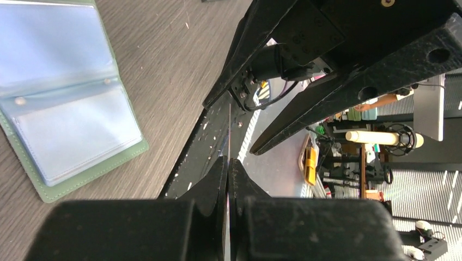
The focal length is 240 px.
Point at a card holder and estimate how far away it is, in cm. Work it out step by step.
Pixel: (72, 122)
Edge pixels: (23, 144), (125, 94)
Apparent span = sqrt((125 - 23)^2 + (144 - 94)^2) = 114 px
True span: about 9.4 cm
Depth = focal length * true span / apparent span = 240 * 9.4 / 114 = 19.8 cm
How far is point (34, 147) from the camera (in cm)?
17.5
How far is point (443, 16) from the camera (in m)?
0.101
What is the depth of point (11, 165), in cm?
16.9
